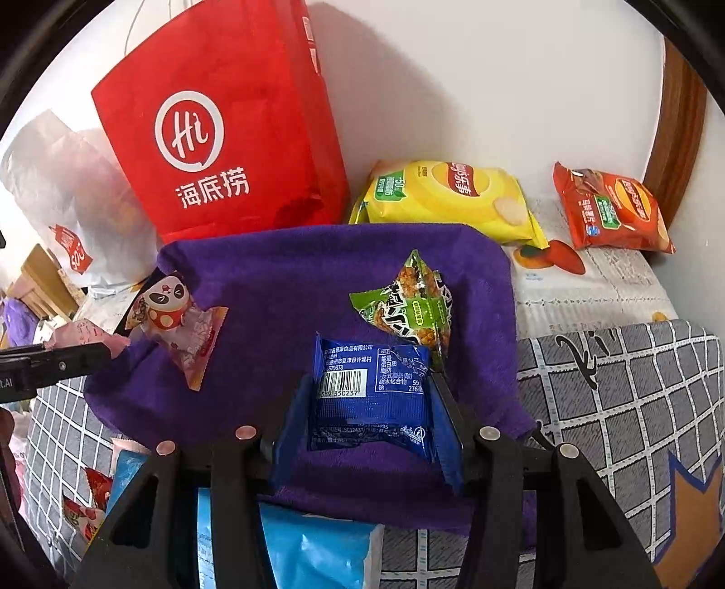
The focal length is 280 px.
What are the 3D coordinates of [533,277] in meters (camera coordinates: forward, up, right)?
(0.217, 0.028, 0.146)

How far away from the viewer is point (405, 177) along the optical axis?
0.822 ft

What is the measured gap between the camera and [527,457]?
6.7cm

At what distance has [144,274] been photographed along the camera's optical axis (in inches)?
11.66

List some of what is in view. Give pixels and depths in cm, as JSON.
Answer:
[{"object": "purple towel", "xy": [281, 281], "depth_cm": 24.1}, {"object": "panda snack", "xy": [175, 313], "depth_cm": 17.5}, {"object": "blue snack pack", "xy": [372, 394], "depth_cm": 10.6}, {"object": "green snack", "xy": [408, 304], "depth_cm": 15.7}]

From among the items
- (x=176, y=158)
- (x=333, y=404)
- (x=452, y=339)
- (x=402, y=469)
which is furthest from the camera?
(x=176, y=158)

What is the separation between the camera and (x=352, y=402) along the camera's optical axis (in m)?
0.105

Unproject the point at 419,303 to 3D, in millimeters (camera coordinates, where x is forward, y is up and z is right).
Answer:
(154, 3, 28)

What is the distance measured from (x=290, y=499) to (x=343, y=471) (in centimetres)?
4.1

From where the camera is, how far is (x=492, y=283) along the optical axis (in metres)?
0.181

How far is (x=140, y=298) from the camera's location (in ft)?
0.525

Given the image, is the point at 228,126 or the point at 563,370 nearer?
the point at 563,370

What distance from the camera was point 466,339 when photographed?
0.159 meters

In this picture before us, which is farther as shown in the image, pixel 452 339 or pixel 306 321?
pixel 306 321

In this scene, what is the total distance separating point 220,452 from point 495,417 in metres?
0.114

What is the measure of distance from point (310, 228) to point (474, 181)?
0.168m

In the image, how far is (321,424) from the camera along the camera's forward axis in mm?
103

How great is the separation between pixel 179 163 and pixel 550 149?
1.373 feet
